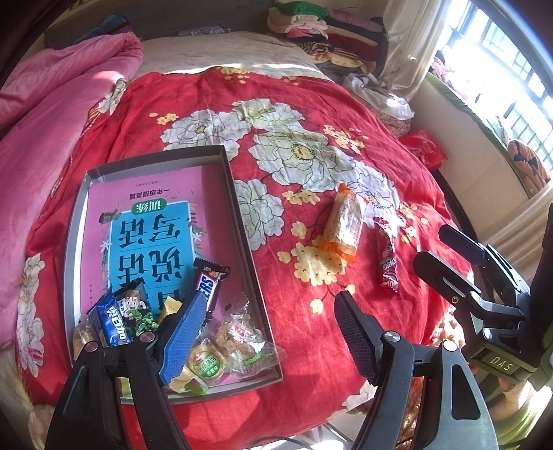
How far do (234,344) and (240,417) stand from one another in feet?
0.319

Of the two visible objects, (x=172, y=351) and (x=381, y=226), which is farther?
(x=381, y=226)

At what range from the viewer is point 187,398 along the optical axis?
145 millimetres

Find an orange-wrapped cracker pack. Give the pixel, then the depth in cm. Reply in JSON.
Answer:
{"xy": [342, 225], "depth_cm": 25.7}

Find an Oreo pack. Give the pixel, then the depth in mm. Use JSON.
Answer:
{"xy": [111, 322], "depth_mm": 144}

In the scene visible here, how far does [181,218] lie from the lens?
250 mm

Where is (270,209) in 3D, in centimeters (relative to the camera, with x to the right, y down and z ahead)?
(-0.2, -3.6, 27.9)

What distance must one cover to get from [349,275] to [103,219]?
1.107 feet

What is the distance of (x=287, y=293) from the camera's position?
0.234 m

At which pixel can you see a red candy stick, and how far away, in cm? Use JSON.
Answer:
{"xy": [389, 256], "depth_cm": 26.2}

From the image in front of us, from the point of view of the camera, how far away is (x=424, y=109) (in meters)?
1.114

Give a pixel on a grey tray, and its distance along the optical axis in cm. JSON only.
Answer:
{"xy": [231, 214], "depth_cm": 26.1}

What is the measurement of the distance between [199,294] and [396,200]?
0.368 metres

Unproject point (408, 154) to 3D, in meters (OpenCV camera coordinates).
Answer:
(0.338, -0.204, 0.422)

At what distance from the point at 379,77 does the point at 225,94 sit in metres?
1.549

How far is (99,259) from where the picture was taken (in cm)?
20.1

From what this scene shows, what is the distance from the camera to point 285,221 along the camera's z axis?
0.273 m

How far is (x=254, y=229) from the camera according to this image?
0.266 m

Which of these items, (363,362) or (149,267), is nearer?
(363,362)

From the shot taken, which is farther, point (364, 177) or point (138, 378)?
point (364, 177)

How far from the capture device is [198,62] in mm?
564
